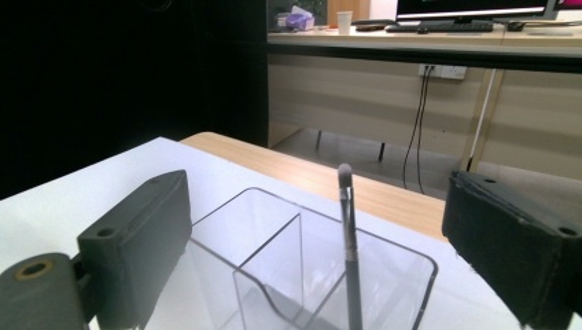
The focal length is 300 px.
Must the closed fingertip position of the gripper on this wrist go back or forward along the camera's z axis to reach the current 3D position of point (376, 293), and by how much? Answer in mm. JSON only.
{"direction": "forward", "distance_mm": 58}

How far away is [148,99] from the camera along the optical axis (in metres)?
1.347

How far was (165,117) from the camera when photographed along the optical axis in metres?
1.425

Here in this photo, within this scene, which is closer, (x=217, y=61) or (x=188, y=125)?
(x=217, y=61)

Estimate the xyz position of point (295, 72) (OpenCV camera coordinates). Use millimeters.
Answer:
(28, -499, 1618)

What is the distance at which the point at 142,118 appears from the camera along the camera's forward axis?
1.336 m

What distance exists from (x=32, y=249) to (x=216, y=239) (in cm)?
25.7

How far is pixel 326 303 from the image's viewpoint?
0.153m

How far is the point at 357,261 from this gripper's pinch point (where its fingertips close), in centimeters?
7.4

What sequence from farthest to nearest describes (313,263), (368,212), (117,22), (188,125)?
(188,125) → (117,22) → (368,212) → (313,263)

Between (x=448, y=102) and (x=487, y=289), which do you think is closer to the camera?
(x=487, y=289)

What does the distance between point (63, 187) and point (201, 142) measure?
23.8 centimetres

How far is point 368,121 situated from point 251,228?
1.383 meters

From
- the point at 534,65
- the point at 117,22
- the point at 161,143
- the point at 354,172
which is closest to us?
the point at 161,143

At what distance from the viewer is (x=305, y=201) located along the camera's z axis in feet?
1.193

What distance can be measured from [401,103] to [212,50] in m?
0.916

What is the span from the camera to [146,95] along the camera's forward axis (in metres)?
1.337

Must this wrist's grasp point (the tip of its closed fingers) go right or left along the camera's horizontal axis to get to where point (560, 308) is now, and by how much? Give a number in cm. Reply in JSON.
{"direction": "right", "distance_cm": 4.6}

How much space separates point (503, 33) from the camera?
1.141 m

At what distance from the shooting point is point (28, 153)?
996mm

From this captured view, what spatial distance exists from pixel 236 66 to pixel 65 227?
1.127 meters

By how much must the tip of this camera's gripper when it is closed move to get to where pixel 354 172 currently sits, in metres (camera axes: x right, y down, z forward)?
(0.364, 0.041, 1.623)

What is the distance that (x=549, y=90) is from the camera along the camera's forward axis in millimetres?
1044

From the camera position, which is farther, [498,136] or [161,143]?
[498,136]

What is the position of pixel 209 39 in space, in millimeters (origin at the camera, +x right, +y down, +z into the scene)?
(-385, -593, 1411)

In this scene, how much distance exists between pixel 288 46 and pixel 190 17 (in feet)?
1.823

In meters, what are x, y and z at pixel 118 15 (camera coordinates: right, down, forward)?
(-0.701, -0.606, 1.208)
